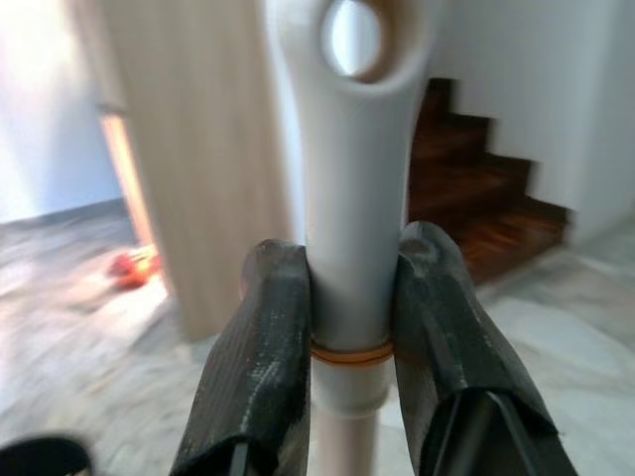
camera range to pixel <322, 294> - 8 cm
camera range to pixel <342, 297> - 8 cm
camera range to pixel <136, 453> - 98 cm
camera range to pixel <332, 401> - 10 cm
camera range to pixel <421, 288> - 8 cm
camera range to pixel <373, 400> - 10 cm
